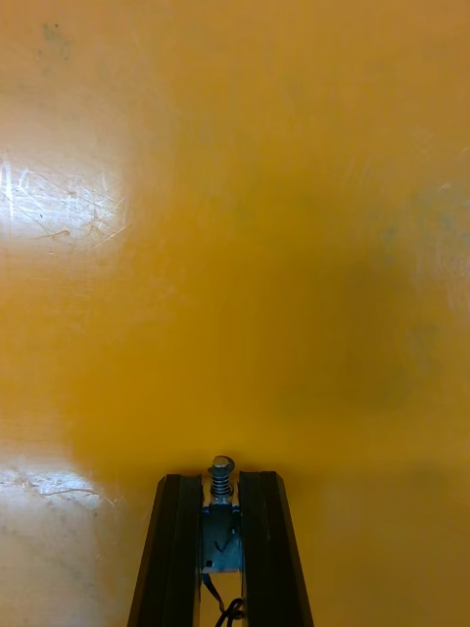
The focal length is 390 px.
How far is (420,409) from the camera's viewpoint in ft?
0.326

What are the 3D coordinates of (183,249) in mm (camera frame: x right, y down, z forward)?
(-10, -13, 90)

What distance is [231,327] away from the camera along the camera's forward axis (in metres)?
0.093

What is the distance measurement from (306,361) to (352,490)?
39mm

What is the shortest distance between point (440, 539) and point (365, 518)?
0.023m

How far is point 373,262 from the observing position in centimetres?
9.2

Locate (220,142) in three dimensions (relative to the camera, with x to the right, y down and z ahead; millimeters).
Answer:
(-1, -36, 86)

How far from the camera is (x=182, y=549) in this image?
0.251 ft

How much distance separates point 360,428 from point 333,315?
1.23 inches

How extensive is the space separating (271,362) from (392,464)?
0.144ft

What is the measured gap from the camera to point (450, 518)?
105mm

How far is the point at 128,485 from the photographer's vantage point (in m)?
0.099

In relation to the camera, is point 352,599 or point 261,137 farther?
point 352,599

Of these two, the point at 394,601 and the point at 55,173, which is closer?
the point at 55,173

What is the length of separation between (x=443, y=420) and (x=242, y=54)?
0.334 ft

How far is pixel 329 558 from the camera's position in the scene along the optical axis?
0.346 ft

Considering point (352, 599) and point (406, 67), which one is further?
point (352, 599)

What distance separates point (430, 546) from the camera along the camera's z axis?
106 millimetres

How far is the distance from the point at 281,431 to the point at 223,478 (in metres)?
0.019

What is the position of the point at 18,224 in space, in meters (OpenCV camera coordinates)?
(-0.047, -0.018, 0.087)

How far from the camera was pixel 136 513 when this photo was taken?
0.100 metres
